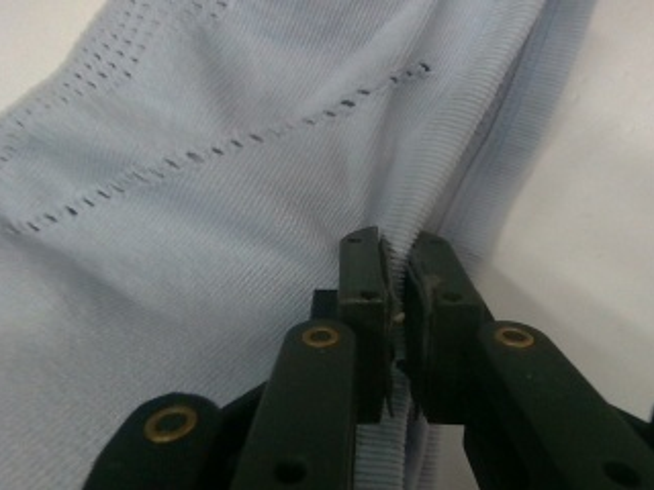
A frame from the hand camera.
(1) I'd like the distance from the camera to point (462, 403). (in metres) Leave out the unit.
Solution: 0.074
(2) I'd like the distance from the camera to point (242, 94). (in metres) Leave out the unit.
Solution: 0.139
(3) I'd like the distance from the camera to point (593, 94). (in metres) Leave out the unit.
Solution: 0.128
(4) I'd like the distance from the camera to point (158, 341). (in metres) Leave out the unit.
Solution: 0.120
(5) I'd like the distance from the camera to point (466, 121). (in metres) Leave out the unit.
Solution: 0.105
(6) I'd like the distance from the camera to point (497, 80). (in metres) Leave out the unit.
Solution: 0.109
